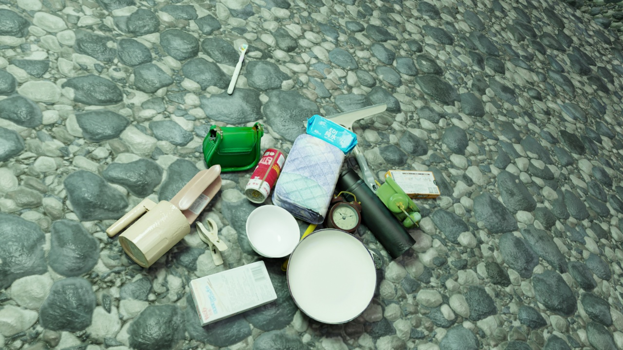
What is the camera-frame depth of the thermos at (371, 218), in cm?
110.7
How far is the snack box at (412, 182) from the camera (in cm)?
123.4
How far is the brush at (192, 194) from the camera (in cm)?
93.2
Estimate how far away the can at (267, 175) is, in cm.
102.2
